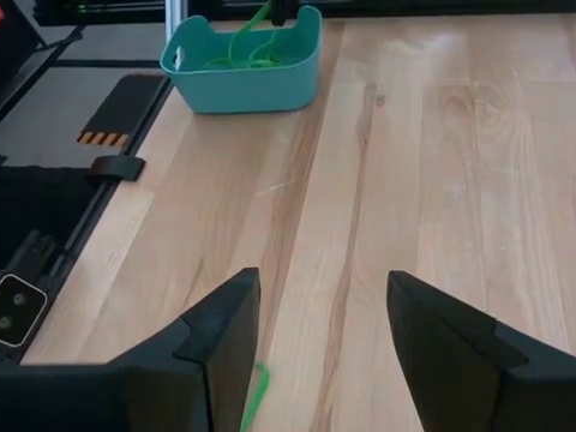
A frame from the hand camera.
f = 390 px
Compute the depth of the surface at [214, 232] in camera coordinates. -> 32.6 centimetres from the camera.
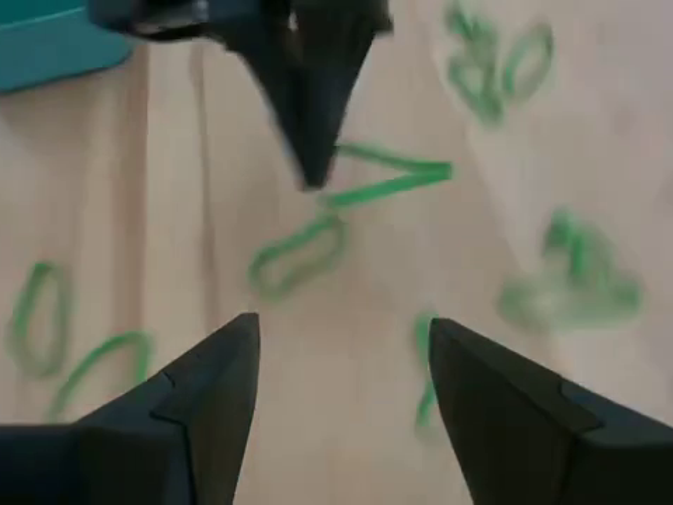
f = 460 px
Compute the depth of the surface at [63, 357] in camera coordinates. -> 25.9 centimetres from the camera.
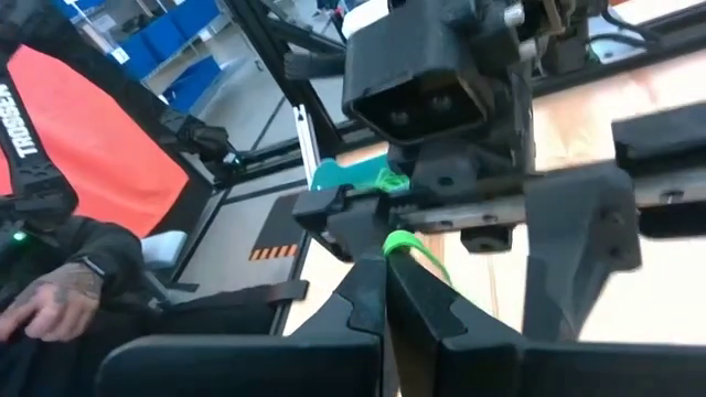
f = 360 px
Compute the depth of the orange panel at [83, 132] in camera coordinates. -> 169.6 centimetres from the camera.
